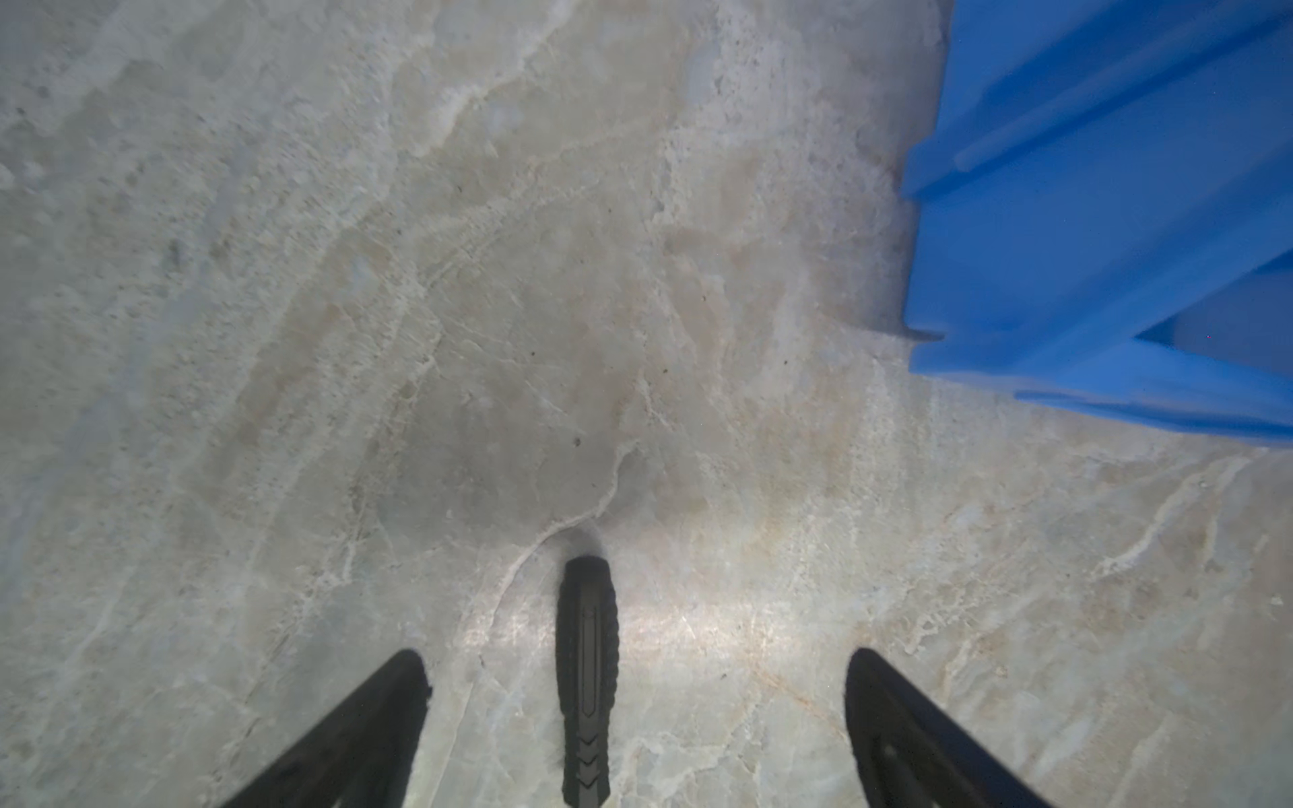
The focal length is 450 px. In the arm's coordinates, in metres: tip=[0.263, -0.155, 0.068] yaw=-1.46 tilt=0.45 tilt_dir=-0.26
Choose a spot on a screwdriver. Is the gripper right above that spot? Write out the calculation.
Screwdriver: at (588, 679)
Spot straight below the gripper: (607, 574)
Error right in the image ≈ -0.006 m
Error up in the image ≈ -0.028 m
Image right, in the arm's axes = (cos(yaw), sin(yaw)) = (cos(-1.46), sin(-1.46)) = (0.111, -0.994)
Image up, in the arm's axes = (-sin(yaw), cos(yaw)) = (0.994, 0.111)
Move = error right * image right + error up * image up = -0.006 * (0.111, -0.994) + (-0.028) * (0.994, 0.111) = (-0.028, 0.003) m
Target = tip + move = (0.263, -0.155) + (-0.028, 0.003) = (0.235, -0.152) m
Length of the move = sqrt((-0.028)^2 + 0.003^2) = 0.028 m
Lined up (within 0.02 m)? 0.028 >= 0.02, so no
